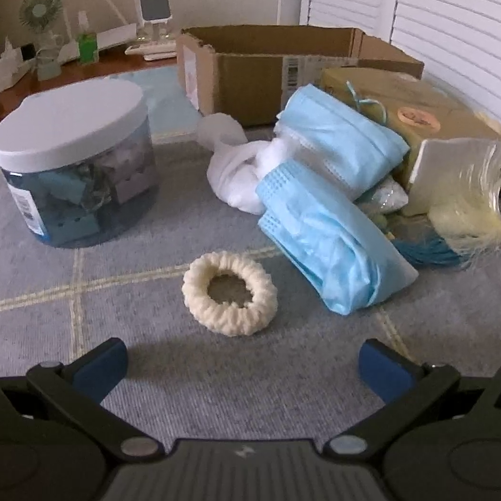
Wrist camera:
- check: width of the cream scrunchie < 3.1 cm?
- no
- Tell me how far it is between the cream scrunchie at pixel x=228, y=319 and the wooden nightstand at pixel x=114, y=61.
- 74.1 cm
- Checking: how far is the plastic jar at pixel x=74, y=158 from the cardboard box at pixel x=241, y=72?
- 15.6 cm
